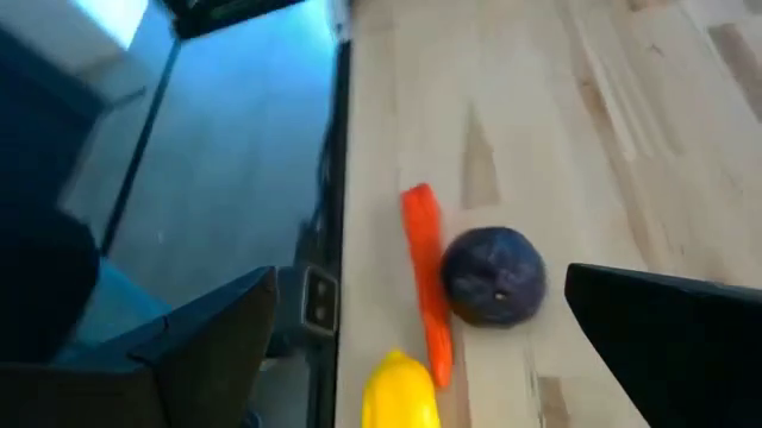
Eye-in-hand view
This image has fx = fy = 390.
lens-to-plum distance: 0.223 m
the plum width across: 0.062 m
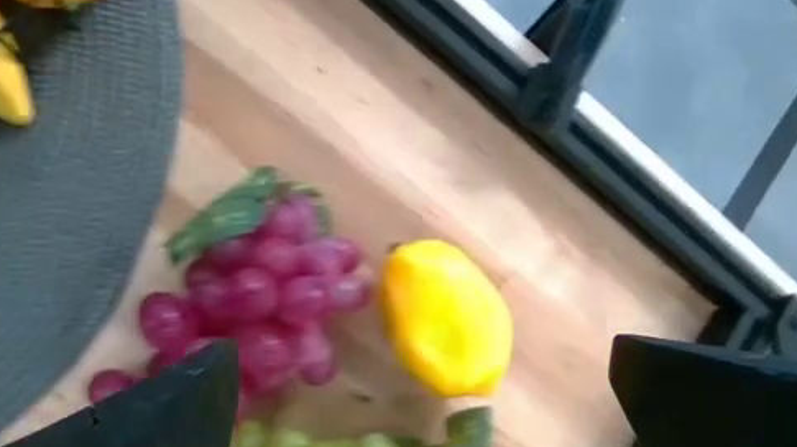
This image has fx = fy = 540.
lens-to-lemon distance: 0.208 m
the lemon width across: 0.054 m
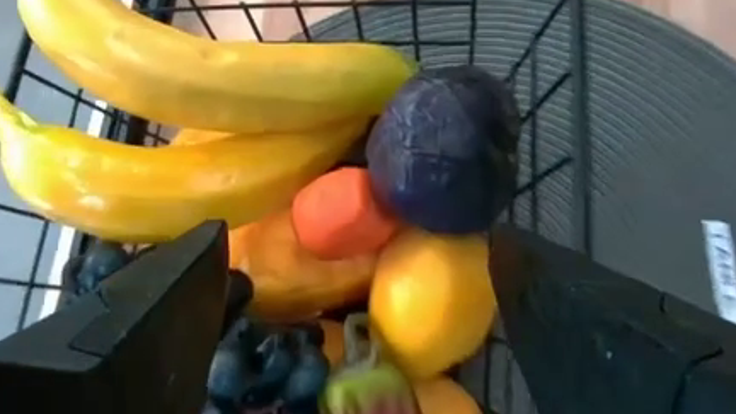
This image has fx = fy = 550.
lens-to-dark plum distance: 0.185 m
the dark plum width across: 0.053 m
